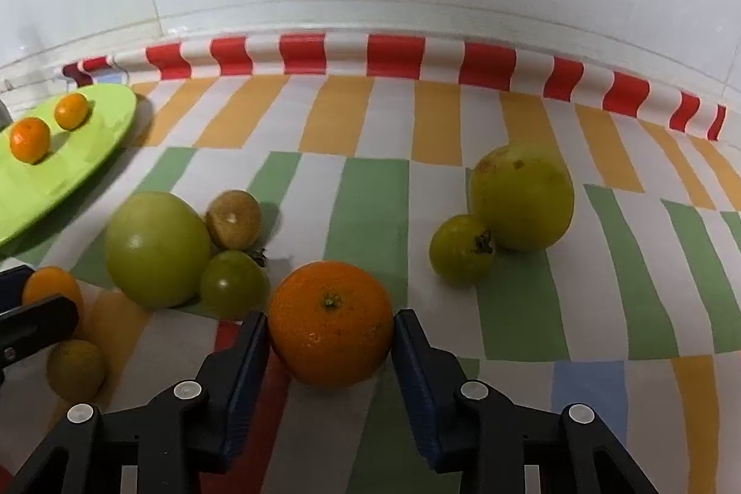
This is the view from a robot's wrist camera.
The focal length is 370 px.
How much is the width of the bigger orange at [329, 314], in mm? 38 millimetres.
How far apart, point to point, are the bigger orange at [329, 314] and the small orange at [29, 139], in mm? 289 millimetres.
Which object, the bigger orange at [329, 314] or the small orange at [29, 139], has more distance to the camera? The small orange.
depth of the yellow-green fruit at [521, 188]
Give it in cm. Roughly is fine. 13 centimetres.
